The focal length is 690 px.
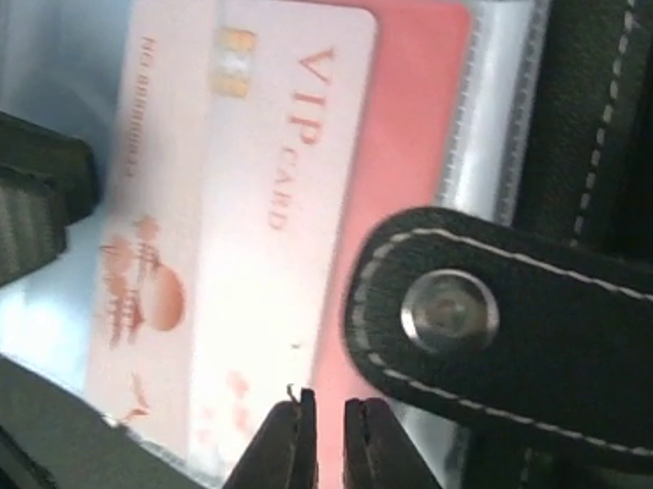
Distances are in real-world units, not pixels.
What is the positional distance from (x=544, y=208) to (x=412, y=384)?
33mm

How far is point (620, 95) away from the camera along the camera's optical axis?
0.289 feet

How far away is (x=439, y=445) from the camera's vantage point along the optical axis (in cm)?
10.1

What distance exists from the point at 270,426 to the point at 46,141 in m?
0.084

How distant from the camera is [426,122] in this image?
98 millimetres

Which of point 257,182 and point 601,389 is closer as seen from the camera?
point 601,389

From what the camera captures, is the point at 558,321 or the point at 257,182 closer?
the point at 558,321

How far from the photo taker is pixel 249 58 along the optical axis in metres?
0.116

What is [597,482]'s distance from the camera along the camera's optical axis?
0.310ft

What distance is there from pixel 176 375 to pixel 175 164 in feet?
0.130

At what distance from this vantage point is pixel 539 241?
0.072 meters

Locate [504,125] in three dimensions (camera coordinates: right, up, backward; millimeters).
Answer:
(24, 16, -91)

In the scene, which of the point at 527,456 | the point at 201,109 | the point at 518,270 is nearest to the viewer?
the point at 518,270

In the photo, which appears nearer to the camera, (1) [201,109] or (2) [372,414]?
(2) [372,414]

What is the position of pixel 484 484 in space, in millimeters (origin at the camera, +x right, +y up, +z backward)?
(23, -34, -102)

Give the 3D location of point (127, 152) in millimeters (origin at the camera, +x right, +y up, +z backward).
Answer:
(-39, 18, -134)

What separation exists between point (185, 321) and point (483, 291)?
2.78 inches

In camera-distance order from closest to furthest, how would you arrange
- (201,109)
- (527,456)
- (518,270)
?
(518,270)
(527,456)
(201,109)

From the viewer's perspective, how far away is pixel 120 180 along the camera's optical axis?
0.135 meters

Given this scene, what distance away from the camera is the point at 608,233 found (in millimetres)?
89

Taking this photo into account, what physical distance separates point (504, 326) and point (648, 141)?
0.035 meters

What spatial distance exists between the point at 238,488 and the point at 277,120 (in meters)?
0.063

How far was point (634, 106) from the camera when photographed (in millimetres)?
87
